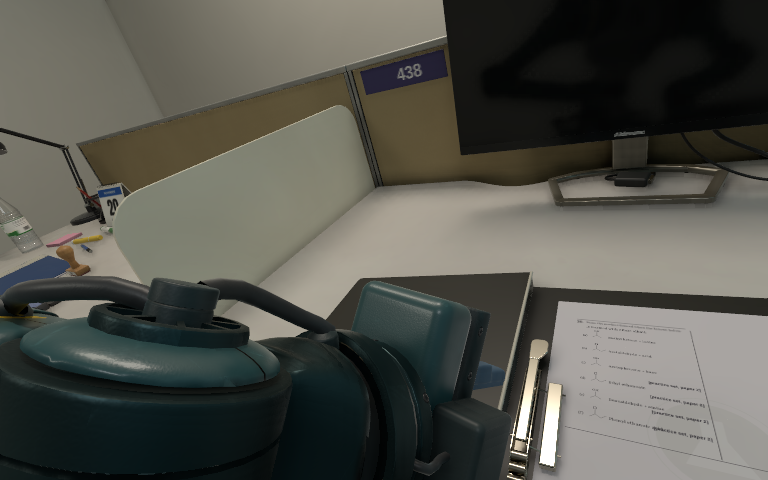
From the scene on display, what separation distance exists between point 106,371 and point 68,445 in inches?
0.45

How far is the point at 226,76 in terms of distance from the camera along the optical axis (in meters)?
2.366

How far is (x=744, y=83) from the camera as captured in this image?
0.432m

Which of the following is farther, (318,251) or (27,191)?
(27,191)

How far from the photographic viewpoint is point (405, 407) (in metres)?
0.122

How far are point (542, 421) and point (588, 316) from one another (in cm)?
13.1

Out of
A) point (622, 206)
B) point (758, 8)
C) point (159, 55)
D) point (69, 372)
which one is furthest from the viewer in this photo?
point (159, 55)

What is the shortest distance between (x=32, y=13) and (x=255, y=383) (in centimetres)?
325.3

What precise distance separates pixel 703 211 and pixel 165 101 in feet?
10.466

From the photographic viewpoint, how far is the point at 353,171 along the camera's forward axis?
84.3cm

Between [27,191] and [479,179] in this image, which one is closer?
[479,179]

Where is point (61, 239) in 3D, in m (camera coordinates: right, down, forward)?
(-1.077, -0.002, 1.264)

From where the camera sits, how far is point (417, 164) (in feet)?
2.763

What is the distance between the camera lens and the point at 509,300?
1.295ft

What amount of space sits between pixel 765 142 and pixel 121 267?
1.228m

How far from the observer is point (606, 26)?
0.476 metres

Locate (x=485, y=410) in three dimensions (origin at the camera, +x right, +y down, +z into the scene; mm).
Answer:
(42, 71, 158)

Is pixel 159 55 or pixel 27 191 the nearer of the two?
pixel 27 191

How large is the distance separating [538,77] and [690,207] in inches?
10.42

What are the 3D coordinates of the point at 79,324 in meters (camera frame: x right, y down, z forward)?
(-0.065, 0.018, 0.080)

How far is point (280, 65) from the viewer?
2.135 m

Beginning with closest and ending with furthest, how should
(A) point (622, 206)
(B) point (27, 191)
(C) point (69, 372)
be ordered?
(C) point (69, 372) → (A) point (622, 206) → (B) point (27, 191)

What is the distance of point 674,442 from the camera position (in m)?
0.254
